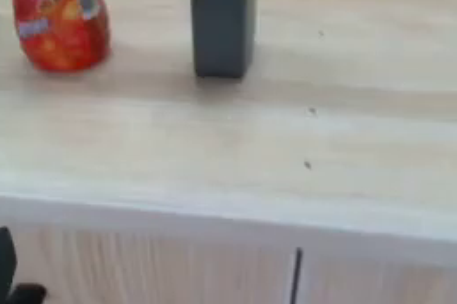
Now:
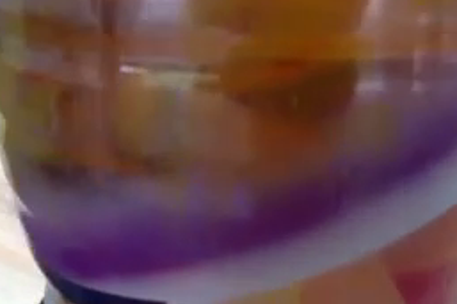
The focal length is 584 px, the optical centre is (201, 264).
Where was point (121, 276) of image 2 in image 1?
out of view
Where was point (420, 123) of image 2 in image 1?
out of view
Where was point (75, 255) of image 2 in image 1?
out of view
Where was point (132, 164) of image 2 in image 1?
out of view
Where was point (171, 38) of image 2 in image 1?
out of view
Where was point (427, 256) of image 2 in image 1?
out of view
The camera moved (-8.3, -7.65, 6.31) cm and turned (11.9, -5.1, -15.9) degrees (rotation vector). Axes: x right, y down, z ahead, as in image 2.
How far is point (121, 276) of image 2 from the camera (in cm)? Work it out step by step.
Match in image 1: out of view, so can't triangulate
Depth by eye ≈ 6.3 cm
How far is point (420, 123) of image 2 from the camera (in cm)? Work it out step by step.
Match in image 1: out of view, so can't triangulate
Depth by eye ≈ 5.3 cm
